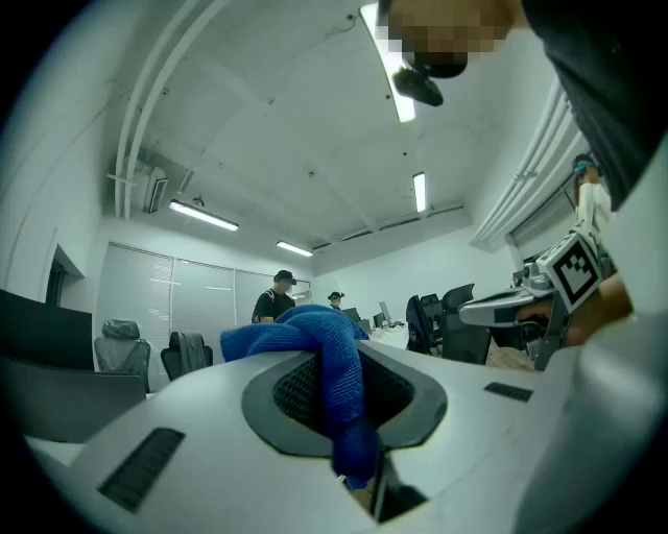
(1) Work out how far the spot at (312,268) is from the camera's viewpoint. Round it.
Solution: approx. 5.5m
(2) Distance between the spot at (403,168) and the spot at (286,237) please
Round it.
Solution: approx. 3.6m
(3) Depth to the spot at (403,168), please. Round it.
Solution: approx. 2.6m
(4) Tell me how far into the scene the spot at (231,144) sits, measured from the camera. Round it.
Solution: approx. 1.7m
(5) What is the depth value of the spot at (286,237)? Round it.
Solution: approx. 4.6m
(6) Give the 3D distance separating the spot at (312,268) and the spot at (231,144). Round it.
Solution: approx. 4.3m
